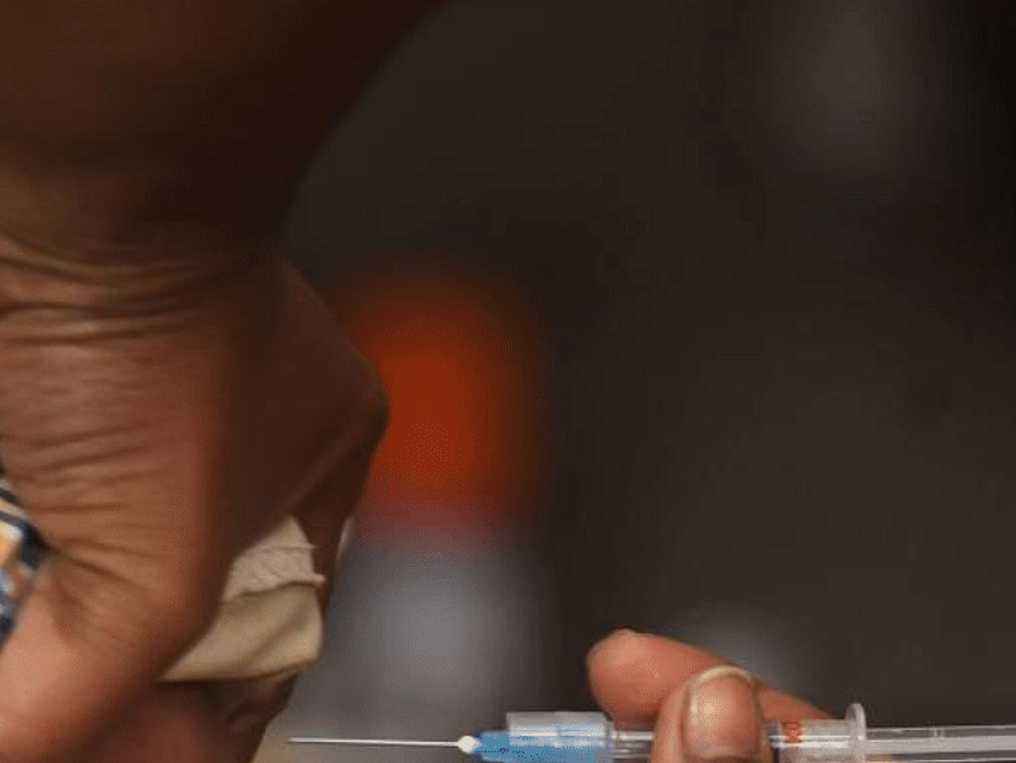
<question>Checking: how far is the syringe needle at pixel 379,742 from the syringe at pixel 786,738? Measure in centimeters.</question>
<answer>6.0 centimeters</answer>
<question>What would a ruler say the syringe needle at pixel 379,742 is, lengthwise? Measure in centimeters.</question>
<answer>2.5 centimeters</answer>
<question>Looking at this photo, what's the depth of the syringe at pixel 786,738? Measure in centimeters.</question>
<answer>41.2 centimeters</answer>
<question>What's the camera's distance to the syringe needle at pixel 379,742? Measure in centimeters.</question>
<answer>40.7 centimeters</answer>
